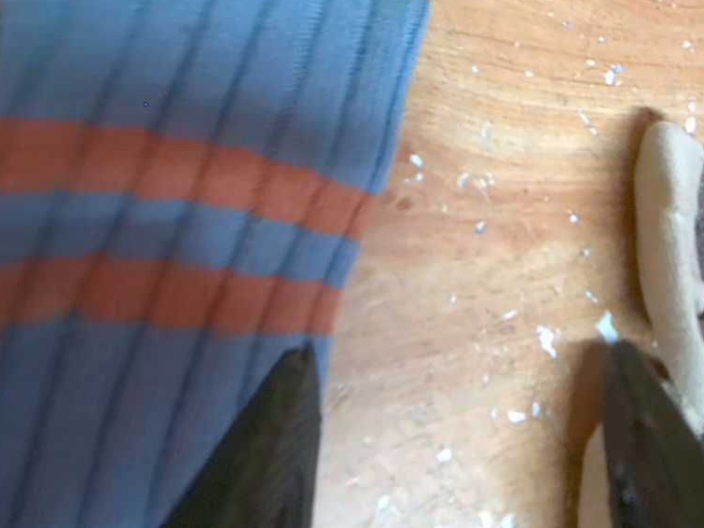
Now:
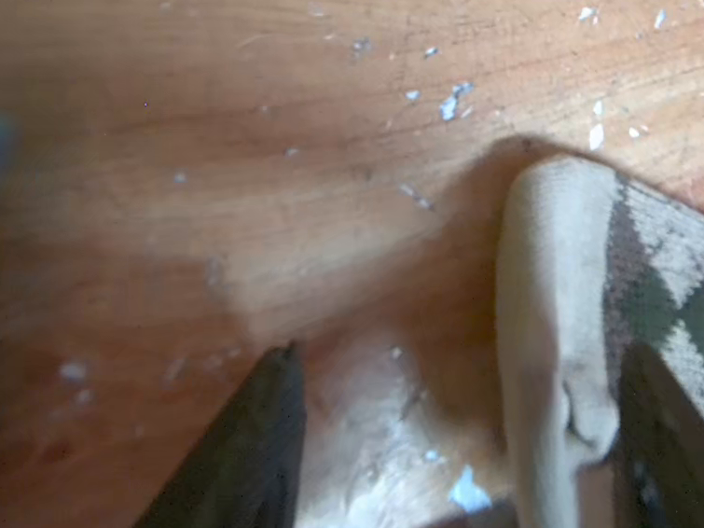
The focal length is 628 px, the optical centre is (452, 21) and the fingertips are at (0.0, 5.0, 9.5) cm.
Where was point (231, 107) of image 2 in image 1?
[501, 38]
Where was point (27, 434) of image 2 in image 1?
[393, 187]
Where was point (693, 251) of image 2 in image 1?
out of view
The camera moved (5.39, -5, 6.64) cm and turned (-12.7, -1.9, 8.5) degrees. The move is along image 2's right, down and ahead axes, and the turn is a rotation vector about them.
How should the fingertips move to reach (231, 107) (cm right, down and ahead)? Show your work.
Match in image 1: (501, 38)
Lens distortion: small
With the camera's turn undone = (501, 38) rotated by (12.7, 1.9, -8.5) degrees = (515, -112)
Disparity in x = 515 - 231 = 284 px
Pixels from centre = 515 - 452 = 63 px
Depth = (focal length · move right - pixels from centre · move ahead) / disparity = (628 · 5.39 - 63 · 6.64) / 284 = (3384.92 - 418.32) / 284 = 2966.6 / 284 = 10.4 cm
Right of the camera = (x - centre x) · depth / focal length = (231 - 452) · 10.4 / 628 = -3.7 cm
Down from the camera = (y - centre y) · depth / focal length = (107 - 21) · 10.4 / 628 = 1.4 cm
From the fingertips = (right, down, depth) - fingertips = (-3.7, 1.4, 10.4) - (0.0, 5.0, 9.5) = (-3.7, -3.6, 0.9) cm
Between the fingers? no
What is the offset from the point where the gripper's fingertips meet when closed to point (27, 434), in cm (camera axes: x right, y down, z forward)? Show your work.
Match in image 1: (393, 187)
Lens distortion: small
With the camera's turn undone = (393, 187) rotated by (12.7, 1.9, -8.5) degrees = (430, 49)
Disparity in x = 430 - 27 = 403 px
Pixels from centre = 430 - 452 = -22 px
Depth = (focal length · move right - pixels from centre · move ahead) / disparity = (628 · 5.39 - (-22) · 6.64) / 403 = (3384.92 - (-146.08)) / 403 = 3531 / 403 = 8.8 cm
Right of the camera ≈ -6.0 cm
Down from the camera ≈ 5.4 cm
From the fingertips = (right, down, depth) - fingertips = (-6.0, 5.4, 8.8) - (0.0, 5.0, 9.5) = (-6.0, 0.4, -0.7) cm
Between the fingers? no
